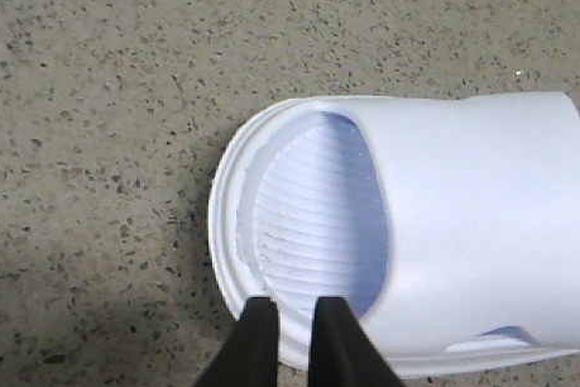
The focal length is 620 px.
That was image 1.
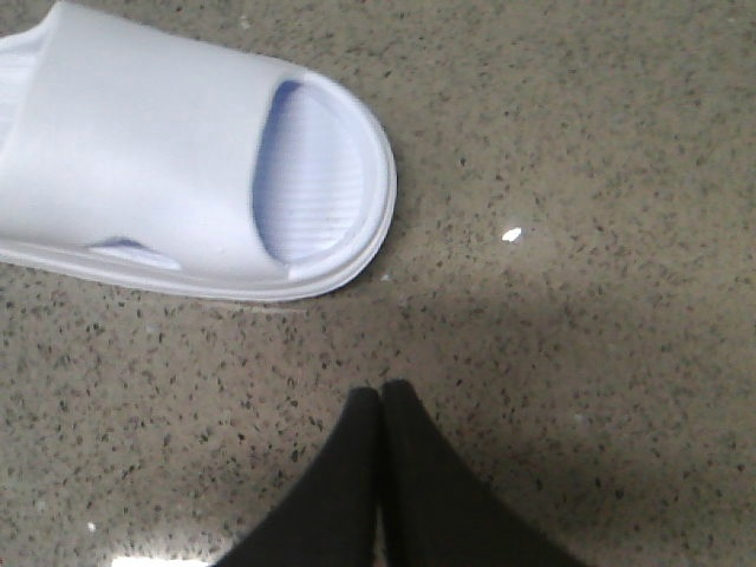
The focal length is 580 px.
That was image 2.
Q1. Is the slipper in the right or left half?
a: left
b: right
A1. a

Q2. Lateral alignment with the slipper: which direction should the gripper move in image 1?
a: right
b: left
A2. a

